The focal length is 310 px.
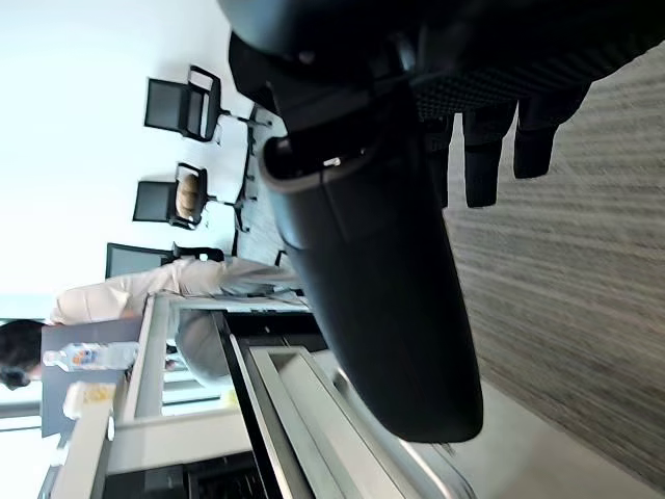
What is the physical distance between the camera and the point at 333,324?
0.208ft

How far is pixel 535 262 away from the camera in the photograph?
640 mm

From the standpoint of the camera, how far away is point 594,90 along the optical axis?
60.7 cm

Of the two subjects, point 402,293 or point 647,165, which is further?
point 647,165

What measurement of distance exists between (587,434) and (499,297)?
271mm

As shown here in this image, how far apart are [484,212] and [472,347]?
73.0cm

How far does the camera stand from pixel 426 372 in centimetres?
6.7

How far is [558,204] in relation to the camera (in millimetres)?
626

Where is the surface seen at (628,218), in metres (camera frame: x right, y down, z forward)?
(0.503, -0.060, 0.546)

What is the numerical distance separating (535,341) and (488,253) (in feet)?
0.661

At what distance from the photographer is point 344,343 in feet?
0.212

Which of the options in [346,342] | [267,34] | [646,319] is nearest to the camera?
[267,34]

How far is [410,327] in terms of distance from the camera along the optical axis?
6.2cm

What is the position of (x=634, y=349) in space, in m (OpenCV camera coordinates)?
(0.489, 0.160, 0.516)

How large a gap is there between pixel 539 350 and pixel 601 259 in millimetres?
202

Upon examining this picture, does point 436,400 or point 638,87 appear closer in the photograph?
point 436,400

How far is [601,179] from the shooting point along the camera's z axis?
22.89 inches

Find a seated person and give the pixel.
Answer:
(156, 287)
